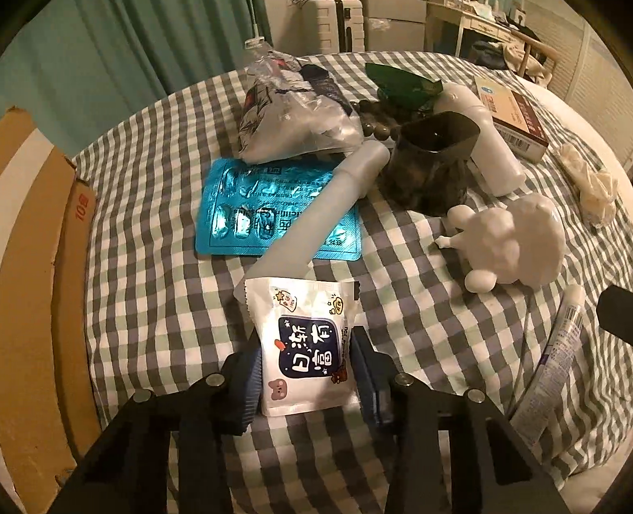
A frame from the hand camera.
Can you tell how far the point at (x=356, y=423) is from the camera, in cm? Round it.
10 centimetres
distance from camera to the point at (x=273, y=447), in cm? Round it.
9 centimetres
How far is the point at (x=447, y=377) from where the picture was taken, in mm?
99 millimetres
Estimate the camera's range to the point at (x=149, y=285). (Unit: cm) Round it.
13 centimetres
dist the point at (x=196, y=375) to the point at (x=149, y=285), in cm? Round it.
7 centimetres
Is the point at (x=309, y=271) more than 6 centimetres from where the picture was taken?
Yes
